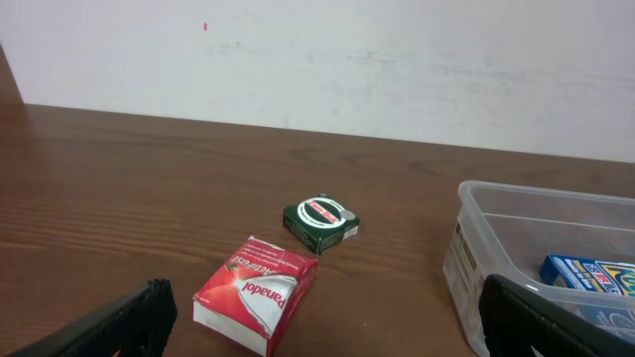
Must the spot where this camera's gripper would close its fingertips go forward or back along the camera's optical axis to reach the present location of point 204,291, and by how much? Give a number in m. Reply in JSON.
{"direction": "forward", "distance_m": 0.157}

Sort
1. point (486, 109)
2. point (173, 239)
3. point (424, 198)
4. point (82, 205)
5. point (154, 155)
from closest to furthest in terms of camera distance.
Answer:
point (173, 239), point (82, 205), point (424, 198), point (154, 155), point (486, 109)

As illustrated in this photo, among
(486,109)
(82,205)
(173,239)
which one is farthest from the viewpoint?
(486,109)

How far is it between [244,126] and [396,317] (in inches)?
17.76

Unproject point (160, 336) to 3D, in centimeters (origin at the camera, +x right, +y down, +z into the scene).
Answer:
(-4.4, 4.3, 8.7)

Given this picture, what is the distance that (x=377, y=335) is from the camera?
27.0cm

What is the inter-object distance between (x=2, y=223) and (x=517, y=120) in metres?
0.769

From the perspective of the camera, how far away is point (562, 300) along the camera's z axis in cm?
20.0

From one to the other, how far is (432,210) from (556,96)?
36.0cm

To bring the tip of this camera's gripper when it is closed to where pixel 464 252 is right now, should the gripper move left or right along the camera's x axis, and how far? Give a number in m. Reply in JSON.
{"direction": "right", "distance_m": 0.129}

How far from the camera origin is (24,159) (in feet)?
1.476

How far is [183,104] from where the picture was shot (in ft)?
1.974

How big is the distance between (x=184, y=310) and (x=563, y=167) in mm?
668

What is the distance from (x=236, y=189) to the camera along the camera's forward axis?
0.434 meters

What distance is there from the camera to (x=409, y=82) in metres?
0.567

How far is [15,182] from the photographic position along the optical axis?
0.401 m

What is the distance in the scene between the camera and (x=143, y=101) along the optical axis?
0.601m

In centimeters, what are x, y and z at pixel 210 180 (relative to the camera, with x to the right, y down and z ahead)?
(-15.1, 0.2, 44.5)

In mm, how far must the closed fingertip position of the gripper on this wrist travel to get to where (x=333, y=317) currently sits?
205

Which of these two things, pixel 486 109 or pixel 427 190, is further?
pixel 486 109

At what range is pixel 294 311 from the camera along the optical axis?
0.917ft

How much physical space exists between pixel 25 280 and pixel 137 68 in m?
0.411

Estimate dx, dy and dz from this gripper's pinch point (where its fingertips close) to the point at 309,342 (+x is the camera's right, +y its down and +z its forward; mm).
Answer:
(-8, 98, 163)

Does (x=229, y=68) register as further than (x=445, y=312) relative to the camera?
Yes

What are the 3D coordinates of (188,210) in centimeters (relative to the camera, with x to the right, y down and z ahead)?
(-15.9, 3.7, 38.6)

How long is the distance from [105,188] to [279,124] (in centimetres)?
30.9

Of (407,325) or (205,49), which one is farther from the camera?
(205,49)
